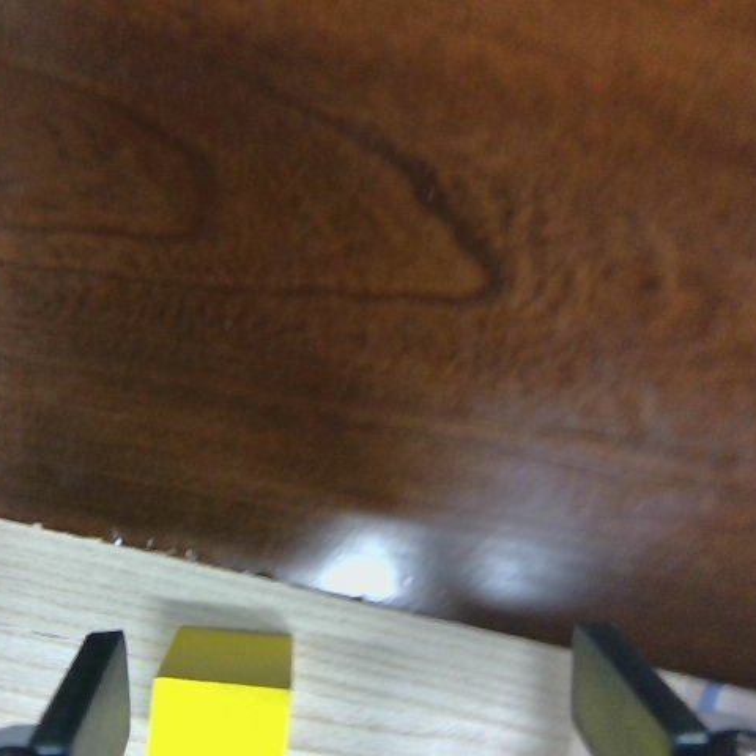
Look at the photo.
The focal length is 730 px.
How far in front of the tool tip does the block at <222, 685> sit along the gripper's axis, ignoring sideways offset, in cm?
9.0 centimeters
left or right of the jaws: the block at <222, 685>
left
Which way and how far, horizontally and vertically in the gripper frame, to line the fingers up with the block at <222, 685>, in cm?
3.6 centimeters left / 6.0 centimeters down
